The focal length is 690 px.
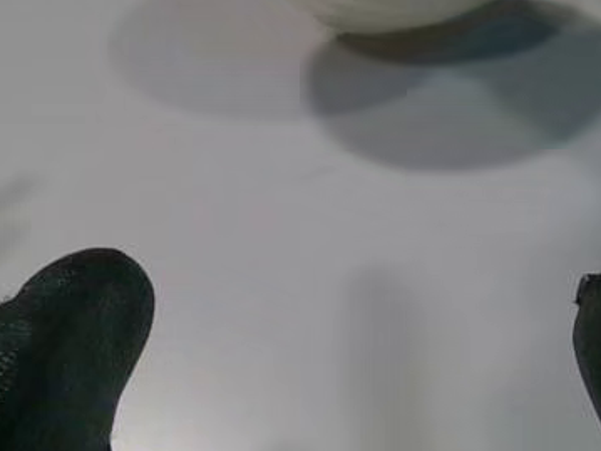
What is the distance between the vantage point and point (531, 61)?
1.118 ft

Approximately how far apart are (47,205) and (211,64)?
4.43 inches

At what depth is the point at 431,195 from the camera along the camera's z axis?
0.288 m

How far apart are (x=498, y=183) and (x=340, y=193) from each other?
0.220 ft

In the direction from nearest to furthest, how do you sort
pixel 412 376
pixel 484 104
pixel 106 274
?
pixel 106 274 < pixel 412 376 < pixel 484 104

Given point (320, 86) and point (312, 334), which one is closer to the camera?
point (312, 334)

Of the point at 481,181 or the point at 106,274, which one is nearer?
the point at 106,274

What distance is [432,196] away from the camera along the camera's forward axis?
11.29 inches

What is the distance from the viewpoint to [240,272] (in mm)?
265

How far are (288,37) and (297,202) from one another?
0.117 m

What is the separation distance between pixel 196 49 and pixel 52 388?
31.5cm

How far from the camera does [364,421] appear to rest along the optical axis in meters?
0.222

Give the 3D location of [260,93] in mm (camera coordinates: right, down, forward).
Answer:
(-20, -65, 336)

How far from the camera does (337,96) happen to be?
1.091ft

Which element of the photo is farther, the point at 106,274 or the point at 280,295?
the point at 280,295

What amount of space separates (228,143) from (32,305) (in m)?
0.246

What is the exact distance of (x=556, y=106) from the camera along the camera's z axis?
320 mm

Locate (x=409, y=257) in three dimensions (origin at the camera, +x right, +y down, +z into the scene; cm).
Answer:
(4.2, 1.3, 26.6)

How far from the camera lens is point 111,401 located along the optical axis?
0.083 metres

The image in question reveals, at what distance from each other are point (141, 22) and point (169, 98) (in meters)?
0.076

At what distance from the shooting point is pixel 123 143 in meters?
0.319

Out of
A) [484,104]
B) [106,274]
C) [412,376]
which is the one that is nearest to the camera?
[106,274]

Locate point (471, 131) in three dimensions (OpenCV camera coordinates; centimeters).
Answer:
(7.8, -4.3, 31.2)
